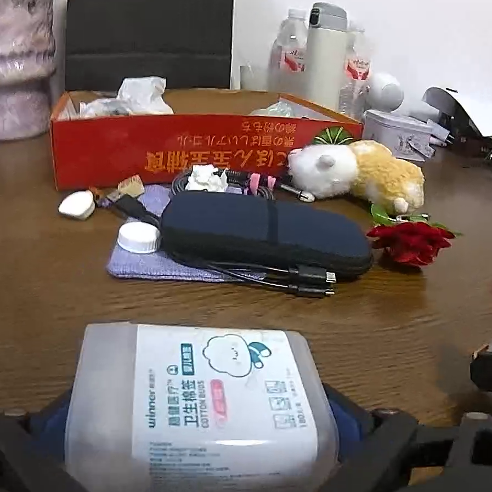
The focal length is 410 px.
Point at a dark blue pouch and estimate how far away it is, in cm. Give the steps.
Position in the image: (267, 233)
Edges: (160, 221), (369, 245)
Span in pixels = sqrt((369 - 160)^2 + (245 - 221)^2) = 210 px
Physical span ≈ 13.7 cm
Depth = focal length * physical span / span in pixels = 410 * 13.7 / 210 = 26.7 cm
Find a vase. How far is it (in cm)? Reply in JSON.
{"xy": [15, 66], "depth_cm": 48.3}
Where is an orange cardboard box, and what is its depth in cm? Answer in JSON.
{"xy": [196, 148], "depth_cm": 37.2}
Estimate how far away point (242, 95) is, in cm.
55.6
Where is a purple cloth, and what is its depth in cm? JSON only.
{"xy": [147, 264], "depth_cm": 25.4}
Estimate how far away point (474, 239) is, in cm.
34.2
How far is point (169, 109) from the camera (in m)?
0.53
